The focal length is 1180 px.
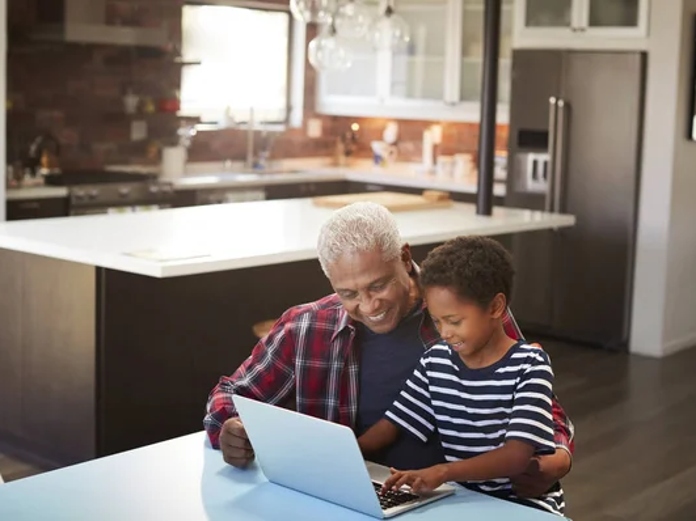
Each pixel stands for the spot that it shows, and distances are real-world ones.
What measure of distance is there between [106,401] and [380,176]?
3966mm

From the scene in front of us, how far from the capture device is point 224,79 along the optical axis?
8.27m

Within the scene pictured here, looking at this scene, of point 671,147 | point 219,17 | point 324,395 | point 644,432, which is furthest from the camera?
point 219,17

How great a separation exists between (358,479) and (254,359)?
0.72 metres

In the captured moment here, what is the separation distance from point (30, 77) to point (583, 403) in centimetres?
367

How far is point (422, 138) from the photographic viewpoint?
8.66 metres

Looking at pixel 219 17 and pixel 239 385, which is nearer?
pixel 239 385

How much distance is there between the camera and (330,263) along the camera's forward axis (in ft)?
7.86

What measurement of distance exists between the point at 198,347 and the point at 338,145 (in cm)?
462

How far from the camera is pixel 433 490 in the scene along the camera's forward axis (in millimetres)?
2176

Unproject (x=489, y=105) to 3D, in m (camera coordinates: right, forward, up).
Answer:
(0.67, 5.62, 0.74)

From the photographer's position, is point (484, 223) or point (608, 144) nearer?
point (484, 223)

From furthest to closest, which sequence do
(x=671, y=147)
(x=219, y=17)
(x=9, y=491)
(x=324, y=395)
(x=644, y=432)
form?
(x=219, y=17)
(x=671, y=147)
(x=644, y=432)
(x=324, y=395)
(x=9, y=491)

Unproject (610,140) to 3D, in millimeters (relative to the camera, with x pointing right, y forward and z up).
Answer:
(1491, 6730, 682)

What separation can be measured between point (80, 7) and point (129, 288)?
2.95 metres

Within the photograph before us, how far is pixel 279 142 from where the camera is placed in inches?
338

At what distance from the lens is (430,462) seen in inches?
97.7

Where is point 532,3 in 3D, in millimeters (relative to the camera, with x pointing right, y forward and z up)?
(1094, 7003, 1524)

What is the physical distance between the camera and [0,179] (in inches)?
229

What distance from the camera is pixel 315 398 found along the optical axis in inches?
104

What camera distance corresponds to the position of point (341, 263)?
2385 mm

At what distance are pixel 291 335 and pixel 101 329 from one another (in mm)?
1817

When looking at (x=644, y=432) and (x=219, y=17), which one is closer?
(x=644, y=432)
